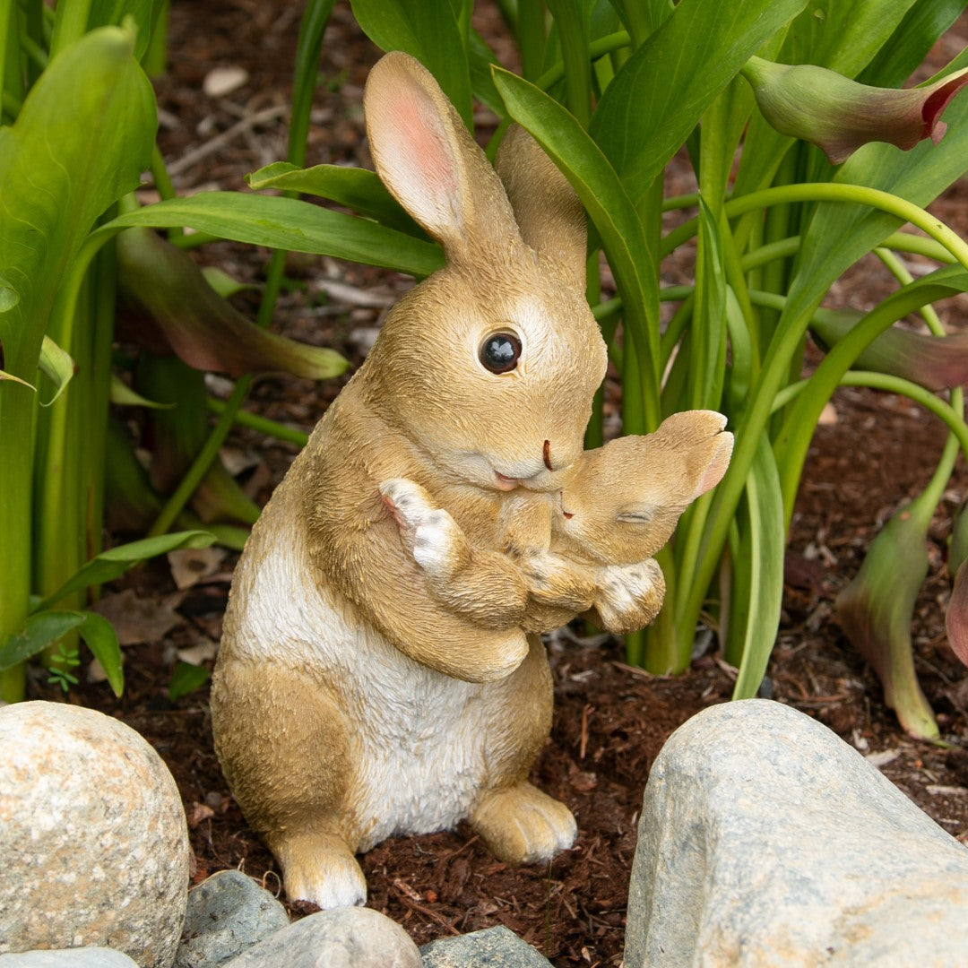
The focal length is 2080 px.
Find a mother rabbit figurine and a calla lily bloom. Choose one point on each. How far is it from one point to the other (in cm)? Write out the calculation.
Mother rabbit figurine: pixel (340, 565), depth ~ 66.1 cm
Calla lily bloom: pixel (892, 617), depth ~ 80.1 cm
Offset in the image plane ~ 20.5 cm
Depth offset = 80.1 - 66.1 = 14.0 cm
Straight-line distance = sqrt(offset in the image plane**2 + depth offset**2) = sqrt(20.5**2 + 14.0**2) = 24.8 cm
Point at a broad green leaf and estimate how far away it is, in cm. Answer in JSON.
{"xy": [602, 215], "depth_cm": 66.4}
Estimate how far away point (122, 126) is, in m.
0.627
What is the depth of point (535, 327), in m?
0.634
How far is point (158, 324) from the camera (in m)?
0.798
